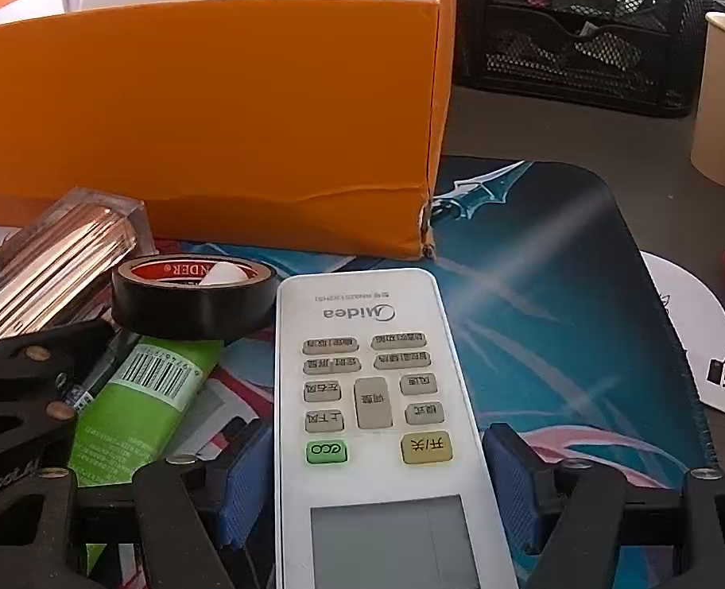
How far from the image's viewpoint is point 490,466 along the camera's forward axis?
0.411ft

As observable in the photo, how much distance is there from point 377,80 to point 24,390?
0.141m

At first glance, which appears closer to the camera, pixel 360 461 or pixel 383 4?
pixel 360 461

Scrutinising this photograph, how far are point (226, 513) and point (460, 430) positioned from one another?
0.214 feet

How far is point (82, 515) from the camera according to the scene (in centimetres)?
8.1

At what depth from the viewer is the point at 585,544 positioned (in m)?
0.068

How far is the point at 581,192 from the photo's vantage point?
28.2cm

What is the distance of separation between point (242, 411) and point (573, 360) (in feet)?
0.366

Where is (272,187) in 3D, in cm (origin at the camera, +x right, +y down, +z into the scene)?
(-3.4, -4.0, 22.0)

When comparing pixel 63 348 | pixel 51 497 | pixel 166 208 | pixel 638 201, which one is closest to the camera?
pixel 51 497

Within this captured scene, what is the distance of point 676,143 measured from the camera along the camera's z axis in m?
0.343

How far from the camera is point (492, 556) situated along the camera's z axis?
11.2cm

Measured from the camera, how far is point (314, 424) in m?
0.139

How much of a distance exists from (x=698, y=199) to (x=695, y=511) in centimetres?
26.8

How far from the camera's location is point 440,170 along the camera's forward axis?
11.56 inches

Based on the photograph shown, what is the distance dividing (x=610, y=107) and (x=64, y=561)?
1.359ft

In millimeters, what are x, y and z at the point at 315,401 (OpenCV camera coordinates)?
(-11, 26, 144)

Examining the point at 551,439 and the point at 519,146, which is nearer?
the point at 551,439

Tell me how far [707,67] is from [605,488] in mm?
301

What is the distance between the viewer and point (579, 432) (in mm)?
171

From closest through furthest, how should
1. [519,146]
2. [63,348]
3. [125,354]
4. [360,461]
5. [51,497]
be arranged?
[51,497] < [360,461] < [63,348] < [125,354] < [519,146]

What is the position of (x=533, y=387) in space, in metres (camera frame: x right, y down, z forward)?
(0.055, 0.030, 0.186)

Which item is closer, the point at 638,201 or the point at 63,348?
the point at 63,348
